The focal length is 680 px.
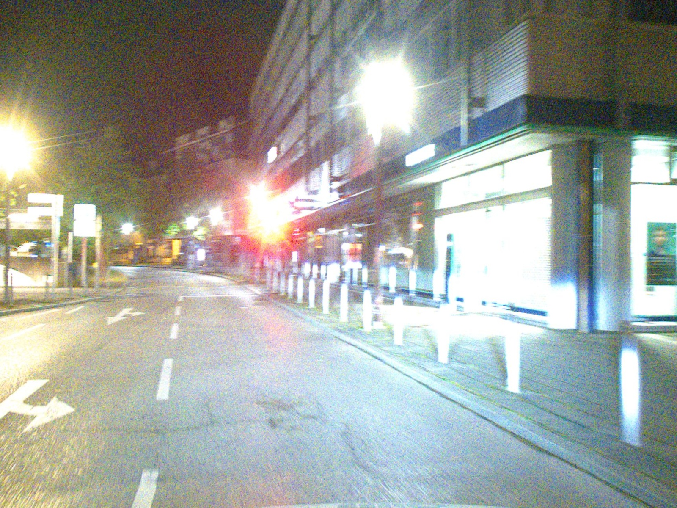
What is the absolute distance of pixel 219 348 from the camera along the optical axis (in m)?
11.5

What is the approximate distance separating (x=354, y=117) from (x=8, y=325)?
14.6 meters

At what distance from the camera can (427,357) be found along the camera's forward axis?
9638 millimetres

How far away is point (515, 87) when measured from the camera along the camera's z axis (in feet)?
39.6

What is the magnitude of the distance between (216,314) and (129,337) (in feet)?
17.6

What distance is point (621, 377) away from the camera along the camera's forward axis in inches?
314

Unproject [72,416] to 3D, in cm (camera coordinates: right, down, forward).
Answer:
(-261, 152, 681)

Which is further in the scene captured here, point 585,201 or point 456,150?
point 456,150

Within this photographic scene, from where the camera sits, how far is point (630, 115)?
11.6m

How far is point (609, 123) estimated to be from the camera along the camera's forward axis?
1171 centimetres

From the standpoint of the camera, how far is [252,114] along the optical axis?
205 ft

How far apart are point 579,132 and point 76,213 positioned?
32885 mm

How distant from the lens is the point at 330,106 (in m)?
25.9

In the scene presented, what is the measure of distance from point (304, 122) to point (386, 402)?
28.8m

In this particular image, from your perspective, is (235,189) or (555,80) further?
(235,189)

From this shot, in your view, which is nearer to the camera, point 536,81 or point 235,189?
point 536,81

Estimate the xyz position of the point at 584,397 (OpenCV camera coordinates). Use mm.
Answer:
(2495, 1391, 6878)

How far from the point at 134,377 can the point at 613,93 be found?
9108 millimetres

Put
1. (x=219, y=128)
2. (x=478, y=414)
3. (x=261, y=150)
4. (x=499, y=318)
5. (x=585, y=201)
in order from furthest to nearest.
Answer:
(x=219, y=128) > (x=261, y=150) > (x=499, y=318) > (x=585, y=201) > (x=478, y=414)

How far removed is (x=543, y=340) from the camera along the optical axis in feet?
37.7

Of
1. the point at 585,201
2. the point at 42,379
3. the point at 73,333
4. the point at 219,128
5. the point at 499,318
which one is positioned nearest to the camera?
the point at 42,379

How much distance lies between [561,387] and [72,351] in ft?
25.4

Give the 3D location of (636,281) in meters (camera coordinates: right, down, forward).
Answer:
(5.50, 0.48, 12.49)
